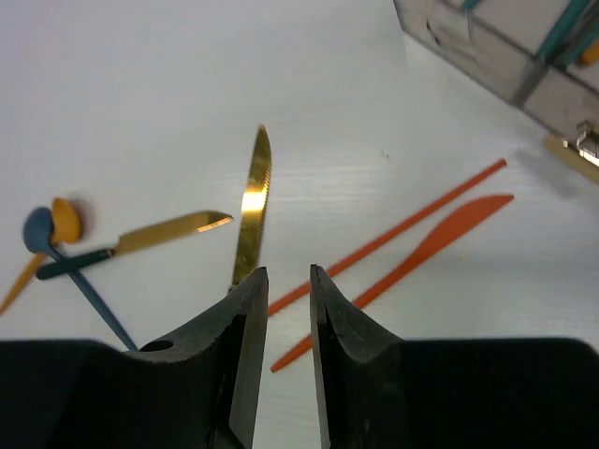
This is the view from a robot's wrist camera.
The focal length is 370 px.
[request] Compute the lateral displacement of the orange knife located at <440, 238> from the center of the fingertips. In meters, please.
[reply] 0.088 m to the right to line up with the orange knife located at <440, 238>.
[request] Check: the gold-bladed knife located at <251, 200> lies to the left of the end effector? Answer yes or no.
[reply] Yes.
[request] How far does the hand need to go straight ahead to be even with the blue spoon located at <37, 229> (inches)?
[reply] About 5.0 in, forward only.
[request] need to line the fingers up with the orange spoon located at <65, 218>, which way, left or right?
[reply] From what I can see, left.
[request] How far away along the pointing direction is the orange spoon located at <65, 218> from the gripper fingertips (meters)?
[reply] Around 0.125 m forward.
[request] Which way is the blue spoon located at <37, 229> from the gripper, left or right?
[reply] Left!
